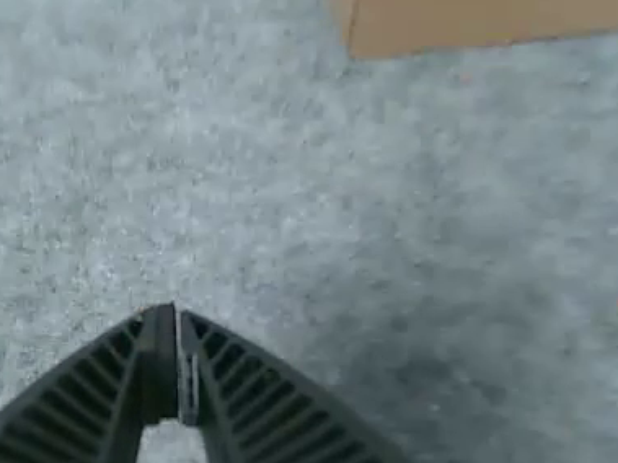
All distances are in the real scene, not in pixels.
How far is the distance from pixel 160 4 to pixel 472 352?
19.0 cm

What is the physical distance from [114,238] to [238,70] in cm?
8.9

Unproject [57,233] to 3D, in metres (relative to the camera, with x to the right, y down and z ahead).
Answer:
(-0.091, 0.001, 0.258)

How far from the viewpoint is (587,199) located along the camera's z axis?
0.284 metres

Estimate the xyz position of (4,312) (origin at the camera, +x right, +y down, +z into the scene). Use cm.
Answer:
(-10.4, 2.8, 24.4)

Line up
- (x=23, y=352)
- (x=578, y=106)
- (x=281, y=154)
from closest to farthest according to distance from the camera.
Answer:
1. (x=23, y=352)
2. (x=281, y=154)
3. (x=578, y=106)

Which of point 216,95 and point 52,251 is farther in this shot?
point 216,95

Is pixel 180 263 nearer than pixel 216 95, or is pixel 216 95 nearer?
pixel 180 263

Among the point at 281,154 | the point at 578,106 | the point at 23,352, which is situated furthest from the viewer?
the point at 578,106

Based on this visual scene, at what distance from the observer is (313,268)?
0.261m

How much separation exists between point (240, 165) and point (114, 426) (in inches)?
7.33

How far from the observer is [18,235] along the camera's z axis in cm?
25.6

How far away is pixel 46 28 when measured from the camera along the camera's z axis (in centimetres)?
30.0

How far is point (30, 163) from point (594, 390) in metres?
0.211

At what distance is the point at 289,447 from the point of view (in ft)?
0.314

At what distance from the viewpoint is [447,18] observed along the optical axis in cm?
29.4

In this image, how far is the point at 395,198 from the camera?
0.277 meters

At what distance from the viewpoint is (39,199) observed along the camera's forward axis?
0.263 metres

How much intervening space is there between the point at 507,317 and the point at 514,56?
115 mm

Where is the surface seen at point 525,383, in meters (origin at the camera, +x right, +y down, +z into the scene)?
(0.069, 0.049, 0.250)

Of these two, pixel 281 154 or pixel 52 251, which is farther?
pixel 281 154

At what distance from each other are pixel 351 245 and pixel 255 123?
2.48 inches

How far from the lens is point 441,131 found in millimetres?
293
